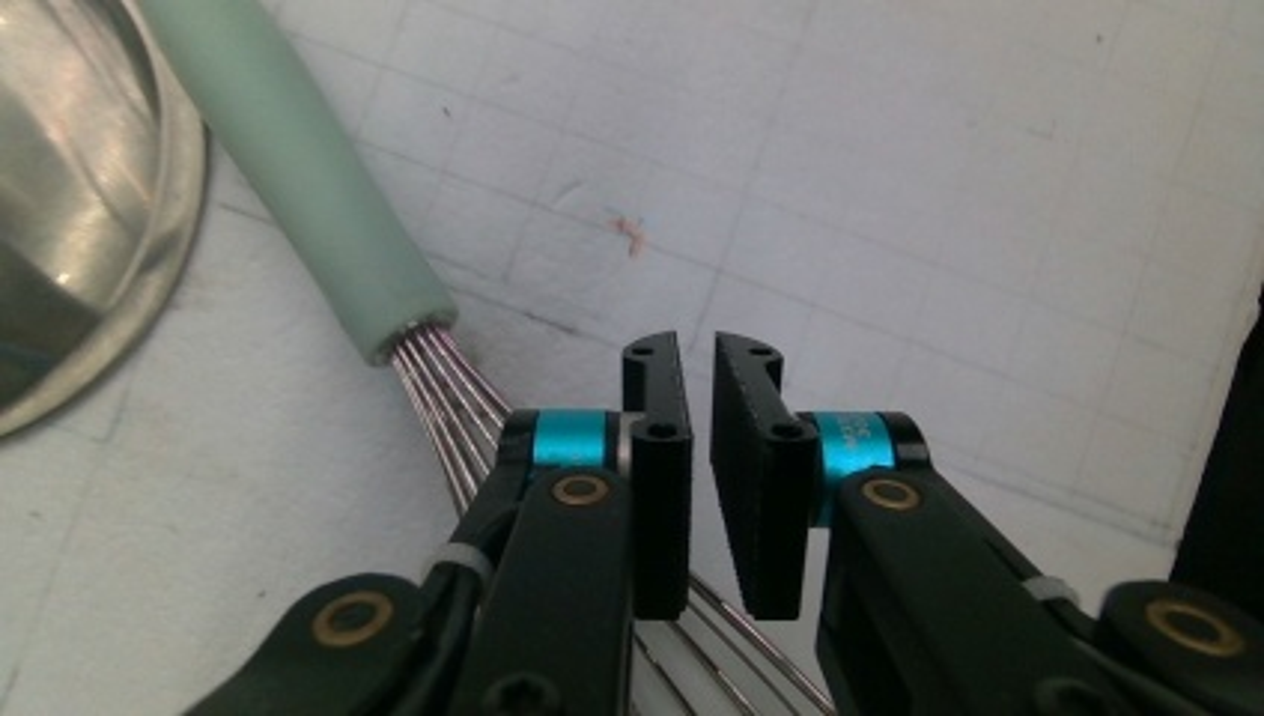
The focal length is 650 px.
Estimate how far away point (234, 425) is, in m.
0.155
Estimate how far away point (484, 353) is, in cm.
15.4
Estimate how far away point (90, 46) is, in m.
0.156
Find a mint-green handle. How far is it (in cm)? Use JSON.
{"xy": [239, 67], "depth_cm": 14.2}
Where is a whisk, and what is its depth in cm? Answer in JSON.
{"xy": [708, 663], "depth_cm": 14.8}
